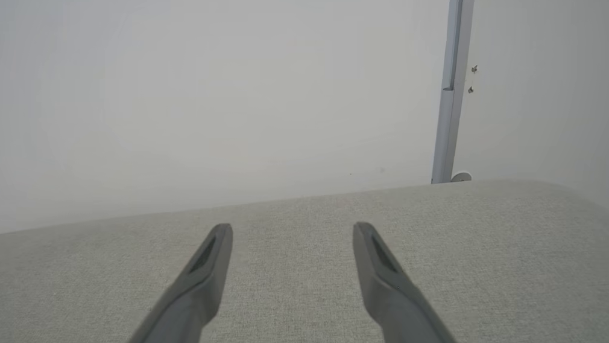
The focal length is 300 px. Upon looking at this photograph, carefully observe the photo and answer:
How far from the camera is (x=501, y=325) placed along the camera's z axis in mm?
244

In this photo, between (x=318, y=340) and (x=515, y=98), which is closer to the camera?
(x=318, y=340)

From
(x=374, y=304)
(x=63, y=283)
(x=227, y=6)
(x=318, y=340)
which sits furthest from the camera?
(x=227, y=6)

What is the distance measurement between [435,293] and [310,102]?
1.336 feet

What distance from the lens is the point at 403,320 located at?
70 millimetres

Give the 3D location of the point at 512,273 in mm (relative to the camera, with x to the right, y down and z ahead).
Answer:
(199, 97, 290)

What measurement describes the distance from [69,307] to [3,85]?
0.49 meters

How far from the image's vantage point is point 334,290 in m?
0.29

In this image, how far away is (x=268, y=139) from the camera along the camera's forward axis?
1.996 ft

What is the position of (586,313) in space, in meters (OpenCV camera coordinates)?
(0.235, 0.118, 0.248)

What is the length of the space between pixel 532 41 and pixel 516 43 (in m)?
0.03

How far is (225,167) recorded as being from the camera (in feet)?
2.06

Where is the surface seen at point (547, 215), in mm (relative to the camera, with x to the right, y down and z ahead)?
(298, 55, 375)

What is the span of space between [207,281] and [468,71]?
674 mm

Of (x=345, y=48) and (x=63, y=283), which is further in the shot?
(x=345, y=48)

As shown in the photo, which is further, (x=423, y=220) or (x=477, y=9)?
(x=477, y=9)

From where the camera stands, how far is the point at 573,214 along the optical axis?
1.239ft

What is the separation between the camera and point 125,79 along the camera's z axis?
1.753 ft

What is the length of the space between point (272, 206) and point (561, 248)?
0.35 m

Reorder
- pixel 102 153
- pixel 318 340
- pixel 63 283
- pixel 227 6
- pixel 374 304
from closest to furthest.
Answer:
pixel 374 304 < pixel 318 340 < pixel 63 283 < pixel 227 6 < pixel 102 153

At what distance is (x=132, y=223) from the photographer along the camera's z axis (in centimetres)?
46.0

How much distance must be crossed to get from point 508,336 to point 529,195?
10.17 inches

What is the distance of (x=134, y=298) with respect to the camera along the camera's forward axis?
0.30 metres
